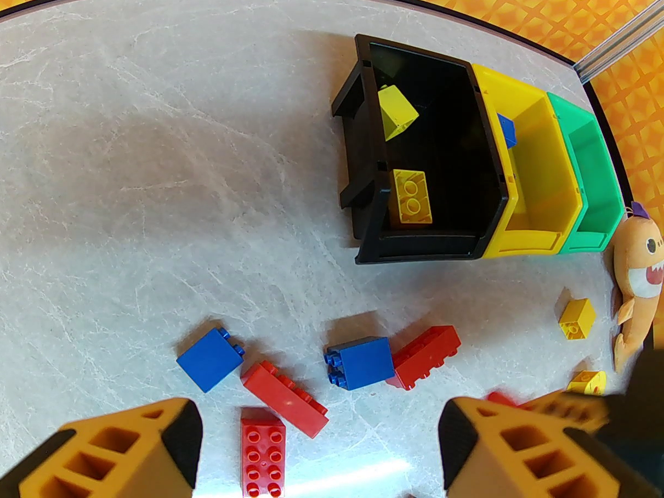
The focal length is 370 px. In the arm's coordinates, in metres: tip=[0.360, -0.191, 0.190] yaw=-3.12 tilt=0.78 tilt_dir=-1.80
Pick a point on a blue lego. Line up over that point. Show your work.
Blue lego: pixel (211, 358)
Spot straight below the gripper: (237, 359)
Offset right in the image ≈ -0.018 m
Offset up in the image ≈ 0.000 m
Image right, in the arm's axes = (cos(yaw), sin(yaw)) = (cos(-3.12), sin(-3.12)) = (-1.000, -0.022)
Image up, in the arm's axes = (-sin(yaw), cos(yaw)) = (0.022, -1.000)
Move = offset right × image right + offset up × image up = -0.018 × (-1.000, -0.022) + 0.000 × (0.022, -1.000) = (0.018, 0.000) m
Goal = tip + move = (0.360, -0.191) + (0.018, 0.000) = (0.378, -0.191) m
Length of the move = √(0.018² + 0.000²) = 0.018 m
Lined up to begin with (within 0.02 m)? 0.018 < 0.02, so yes
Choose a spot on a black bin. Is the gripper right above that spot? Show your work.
Black bin: pixel (450, 143)
Spot straight below the gripper: (237, 359)
Offset right in the image ≈ 0.189 m
Offset up in the image ≈ 0.187 m
Image right, in the arm's axes = (cos(yaw), sin(yaw)) = (cos(-3.12), sin(-3.12)) = (-1.000, -0.022)
Image up, in the arm's axes = (-sin(yaw), cos(yaw)) = (0.022, -1.000)
Move = offset right × image right + offset up × image up = 0.189 × (-1.000, -0.022) + 0.187 × (0.022, -1.000) = (-0.185, -0.191) m
Goal = tip + move = (0.360, -0.191) + (-0.185, -0.191) = (0.175, -0.382) m
Length of the move = √((-0.185)² + (-0.191)²) = 0.266 m
Lined up (within 0.02 m)? 0.266 ≥ 0.02, so no
